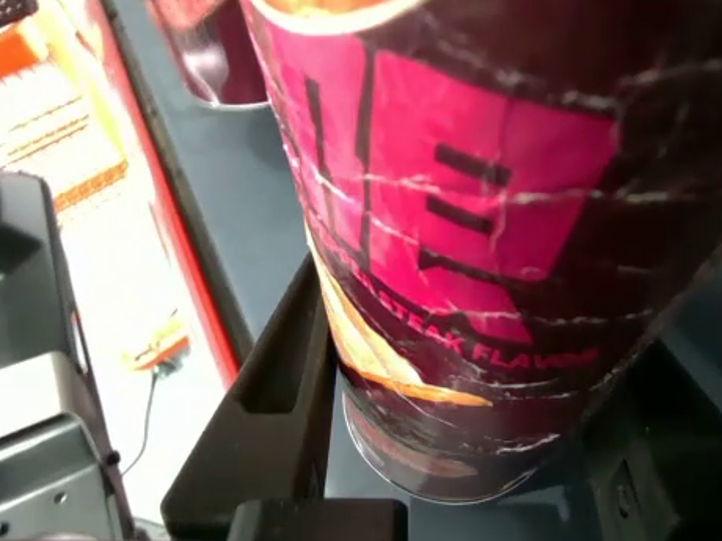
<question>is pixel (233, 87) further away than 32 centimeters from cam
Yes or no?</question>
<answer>no</answer>
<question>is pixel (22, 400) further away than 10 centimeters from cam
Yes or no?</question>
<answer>yes</answer>
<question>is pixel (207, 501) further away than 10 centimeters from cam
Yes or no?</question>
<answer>no</answer>
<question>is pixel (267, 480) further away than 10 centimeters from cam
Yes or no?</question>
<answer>no</answer>
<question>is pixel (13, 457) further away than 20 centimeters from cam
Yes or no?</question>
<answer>yes</answer>
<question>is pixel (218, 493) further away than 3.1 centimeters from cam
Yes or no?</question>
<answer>yes</answer>
